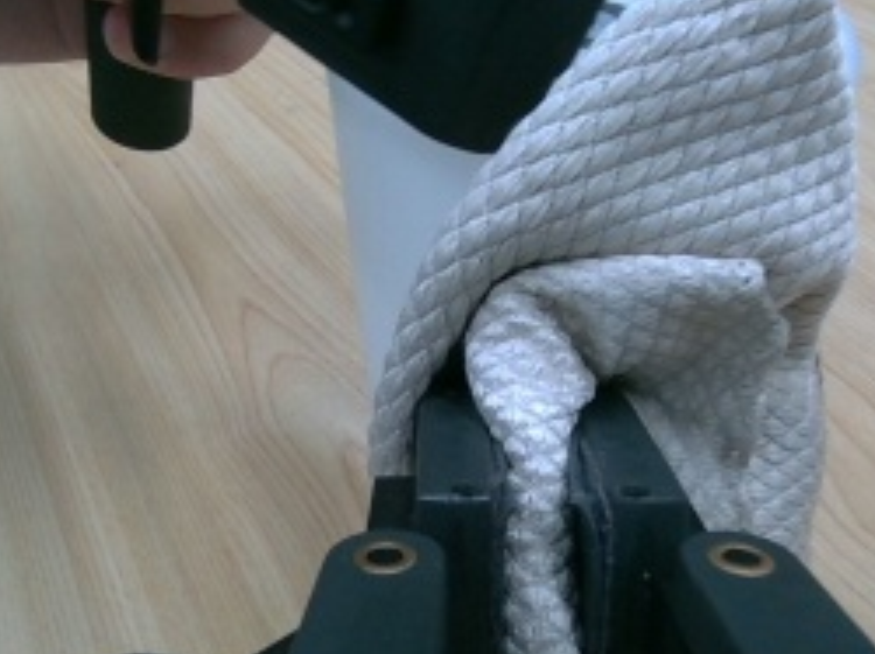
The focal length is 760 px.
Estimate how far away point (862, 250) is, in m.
0.265
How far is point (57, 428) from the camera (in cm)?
22.3
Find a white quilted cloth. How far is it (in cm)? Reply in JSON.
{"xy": [645, 250], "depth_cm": 8.5}
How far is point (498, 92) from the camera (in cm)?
9.6
